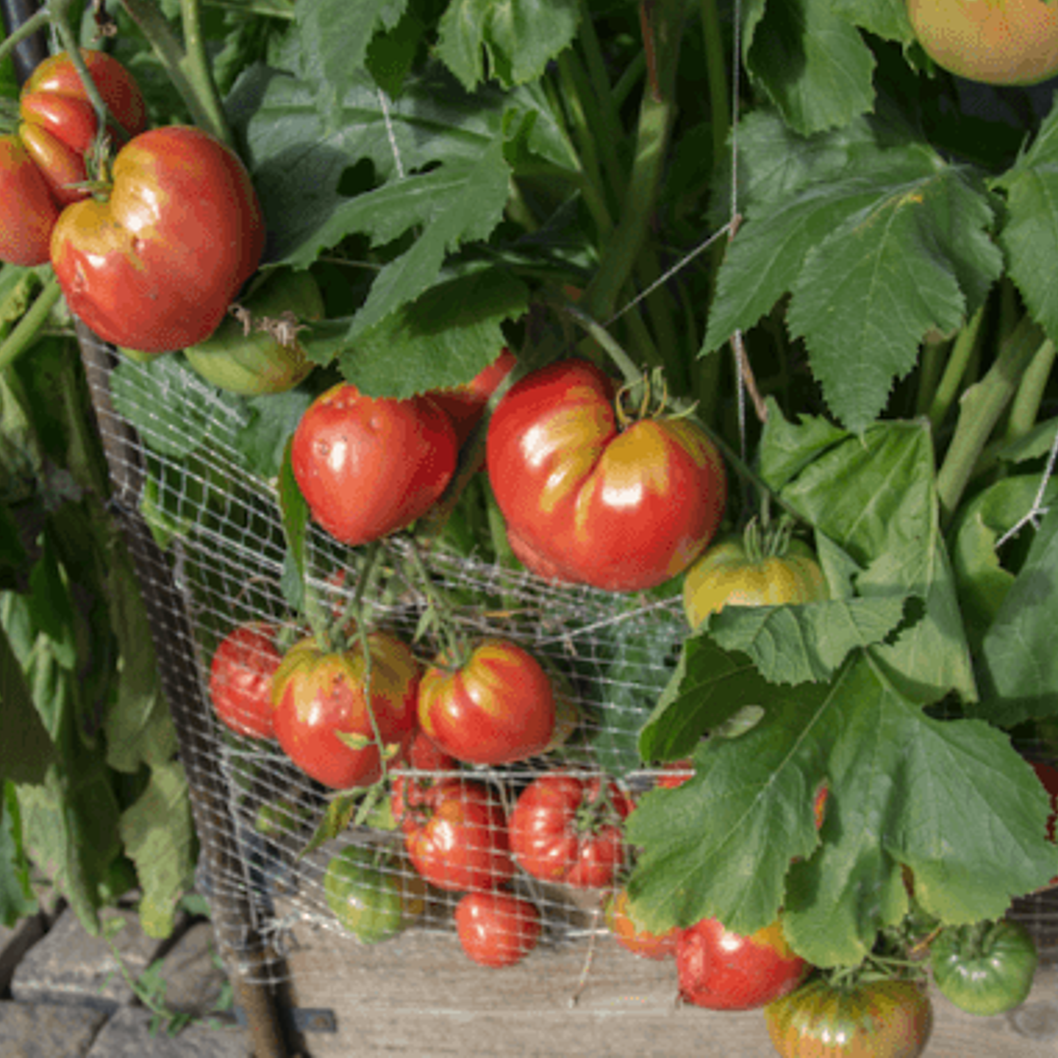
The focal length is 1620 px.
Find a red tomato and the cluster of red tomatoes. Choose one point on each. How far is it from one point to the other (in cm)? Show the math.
Red tomato: at (601, 481), depth ≈ 65.3 cm
Cluster of red tomatoes: at (70, 212), depth ≈ 62.7 cm
Offset in the image plane ≈ 23.2 cm
Depth offset = 65.3 - 62.7 = 2.6 cm
Total distance = sqrt(offset in the image plane^2 + depth offset^2) = sqrt(23.2^2 + 2.6^2) = 23.3 cm
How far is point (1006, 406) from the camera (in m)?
0.729
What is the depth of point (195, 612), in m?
0.906
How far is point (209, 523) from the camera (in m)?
0.875
